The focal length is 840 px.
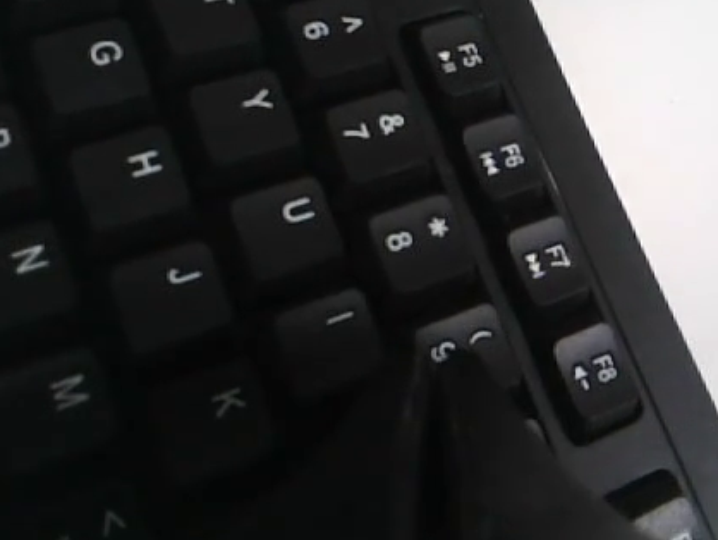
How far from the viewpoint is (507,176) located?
0.139 metres

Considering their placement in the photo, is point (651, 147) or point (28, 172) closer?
point (28, 172)

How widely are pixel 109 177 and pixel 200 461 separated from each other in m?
0.043

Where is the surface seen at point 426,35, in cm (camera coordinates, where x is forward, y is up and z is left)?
(14.2, 4.0, -1.2)

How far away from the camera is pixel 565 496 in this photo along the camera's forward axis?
78mm

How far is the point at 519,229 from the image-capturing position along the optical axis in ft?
0.448

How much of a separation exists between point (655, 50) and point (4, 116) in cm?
13.0

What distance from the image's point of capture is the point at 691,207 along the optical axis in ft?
0.567

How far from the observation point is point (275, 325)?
12.7 centimetres

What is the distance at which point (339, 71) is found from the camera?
13.8 cm

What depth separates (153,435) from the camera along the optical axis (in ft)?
0.399

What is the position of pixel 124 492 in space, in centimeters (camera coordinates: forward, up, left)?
(12.0, -3.0, 3.1)

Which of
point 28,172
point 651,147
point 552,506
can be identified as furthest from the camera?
point 651,147

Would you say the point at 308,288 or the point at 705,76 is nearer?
the point at 308,288

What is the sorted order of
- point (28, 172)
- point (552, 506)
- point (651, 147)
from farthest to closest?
point (651, 147)
point (28, 172)
point (552, 506)

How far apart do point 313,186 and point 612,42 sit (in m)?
0.085

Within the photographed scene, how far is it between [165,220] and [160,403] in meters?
0.027

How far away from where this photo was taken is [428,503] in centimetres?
10.5

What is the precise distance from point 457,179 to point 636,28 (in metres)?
0.071

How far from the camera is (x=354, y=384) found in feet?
0.418

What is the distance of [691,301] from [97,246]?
4.46 inches

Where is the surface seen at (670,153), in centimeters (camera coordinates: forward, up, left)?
(17.5, 2.5, -6.6)

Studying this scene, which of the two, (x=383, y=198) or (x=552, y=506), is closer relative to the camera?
(x=552, y=506)
